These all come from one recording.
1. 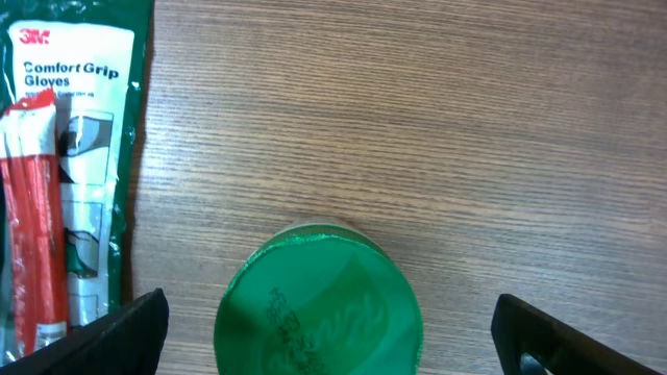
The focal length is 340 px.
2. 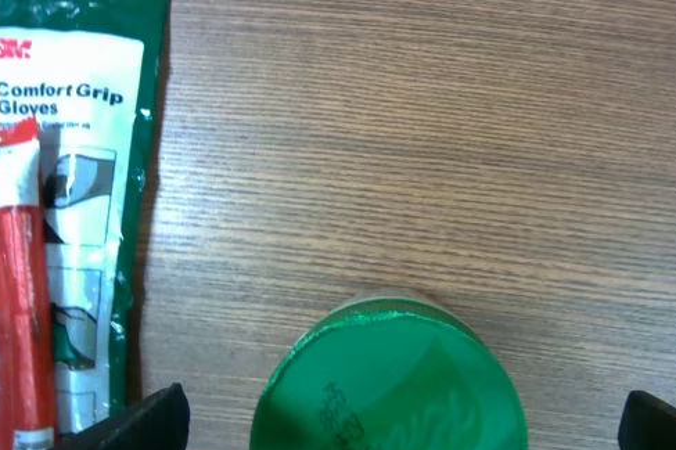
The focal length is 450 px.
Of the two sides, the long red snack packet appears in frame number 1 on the left.
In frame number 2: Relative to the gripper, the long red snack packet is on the left.
